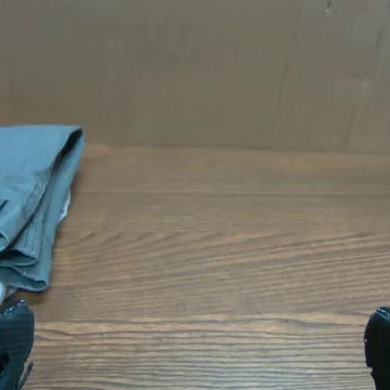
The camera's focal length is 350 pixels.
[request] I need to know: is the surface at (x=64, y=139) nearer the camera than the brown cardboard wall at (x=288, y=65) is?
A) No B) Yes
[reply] B) Yes
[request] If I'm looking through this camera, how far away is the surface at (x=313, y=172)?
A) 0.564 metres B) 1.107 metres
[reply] A) 0.564 metres
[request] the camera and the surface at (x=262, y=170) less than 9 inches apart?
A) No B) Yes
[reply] A) No
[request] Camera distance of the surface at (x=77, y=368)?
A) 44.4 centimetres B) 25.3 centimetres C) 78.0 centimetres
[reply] B) 25.3 centimetres
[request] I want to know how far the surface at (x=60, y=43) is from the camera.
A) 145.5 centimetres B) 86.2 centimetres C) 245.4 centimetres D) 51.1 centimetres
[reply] D) 51.1 centimetres
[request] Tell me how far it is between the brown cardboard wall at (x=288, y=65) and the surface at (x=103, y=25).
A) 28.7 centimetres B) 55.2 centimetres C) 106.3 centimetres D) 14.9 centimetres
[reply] A) 28.7 centimetres
